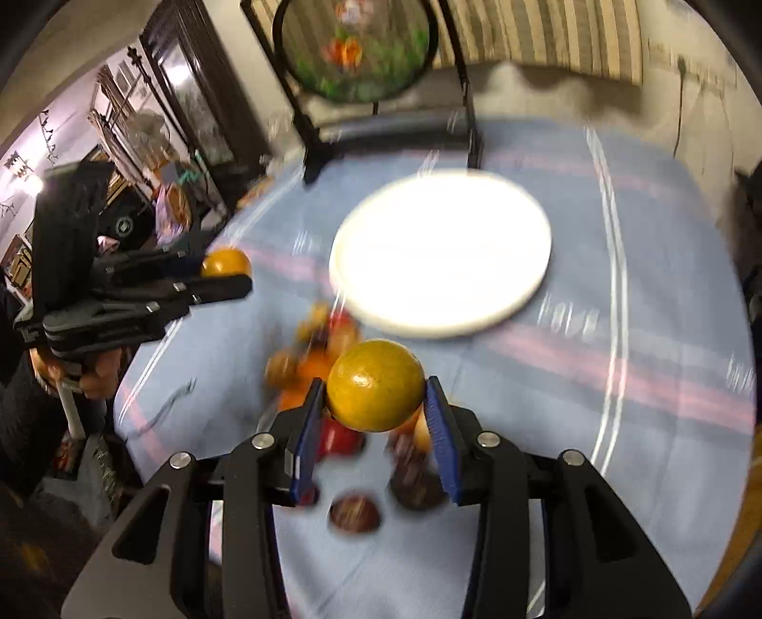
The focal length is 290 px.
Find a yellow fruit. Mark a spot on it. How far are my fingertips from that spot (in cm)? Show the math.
Where the fingertips would meet: pixel (379, 391), depth ≈ 12.9 cm
Yellow fruit: pixel (376, 383), depth ≈ 10.3 cm
Ahead = object depth - fingertip depth = 10.3 - 12.9 = -2.6 cm
Right of the fingertips ≈ -0.1 cm
Down from the fingertips ≈ -1.1 cm
Total distance = √(ahead² + right² + down²) = √((-2.6)² + (-0.1)² + (-1.1)²) = 2.8 cm
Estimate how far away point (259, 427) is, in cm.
28.0
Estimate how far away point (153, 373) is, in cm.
39.3
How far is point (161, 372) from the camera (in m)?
0.39
